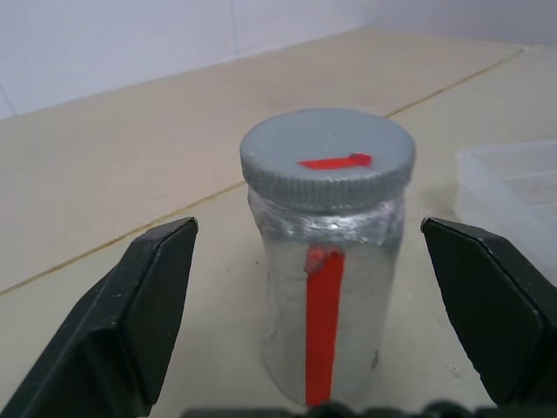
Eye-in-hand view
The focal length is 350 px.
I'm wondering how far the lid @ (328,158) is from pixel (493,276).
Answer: 44 millimeters.
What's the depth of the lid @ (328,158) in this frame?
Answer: 83 millimeters.
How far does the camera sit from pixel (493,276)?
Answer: 71 millimeters.
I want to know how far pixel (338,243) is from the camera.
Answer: 86 millimeters.
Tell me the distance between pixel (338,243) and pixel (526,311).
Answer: 40 millimeters.
